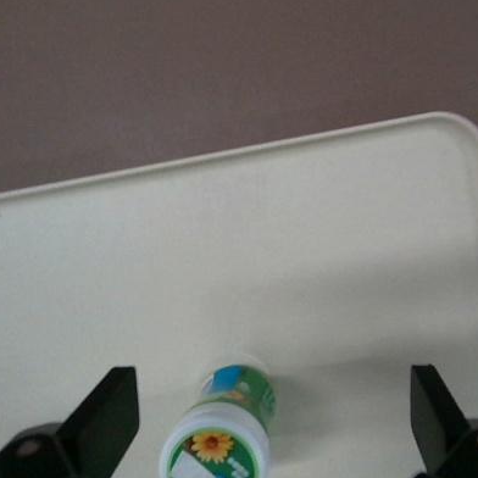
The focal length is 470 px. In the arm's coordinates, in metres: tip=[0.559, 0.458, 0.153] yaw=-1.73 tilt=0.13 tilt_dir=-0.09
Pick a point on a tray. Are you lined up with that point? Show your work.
Tray: pixel (374, 233)
Going straight down, the gripper lands at: (295, 288)
Offset right in the picture ~ 0.055 m
Offset up in the picture ~ 0.036 m
Picture right, in the arm's axes = (cos(yaw), sin(yaw)) = (cos(-1.73), sin(-1.73)) = (-0.159, -0.987)
Picture up, in the arm's axes = (-sin(yaw), cos(yaw)) = (0.987, -0.159)
Move = offset right * picture right + offset up * picture up = 0.055 * (-0.159, -0.987) + 0.036 * (0.987, -0.159) = (0.027, -0.060) m
Target = tip + move = (0.559, 0.458) + (0.027, -0.060) = (0.586, 0.398) m
Distance to move = sqrt(0.027**2 + (-0.060)**2) = 0.066 m
Lined up (within 0.02 m)? 0.066 >= 0.02, so no
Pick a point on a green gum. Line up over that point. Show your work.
Green gum: pixel (220, 442)
Going straight down, the gripper lands at: (295, 288)
Offset right in the picture ~ -0.036 m
Offset up in the picture ~ -0.065 m
Picture right, in the arm's axes = (cos(yaw), sin(yaw)) = (cos(-1.73), sin(-1.73)) = (-0.159, -0.987)
Picture up, in the arm's axes = (-sin(yaw), cos(yaw)) = (0.987, -0.159)
Move = offset right * picture right + offset up * picture up = -0.036 * (-0.159, -0.987) + (-0.065) * (0.987, -0.159) = (-0.058, 0.046) m
Target = tip + move = (0.559, 0.458) + (-0.058, 0.046) = (0.501, 0.504) m
Distance to move = sqrt((-0.058)**2 + 0.046**2) = 0.074 m
Lined up to begin with (within 0.02 m)? 0.074 >= 0.02, so no
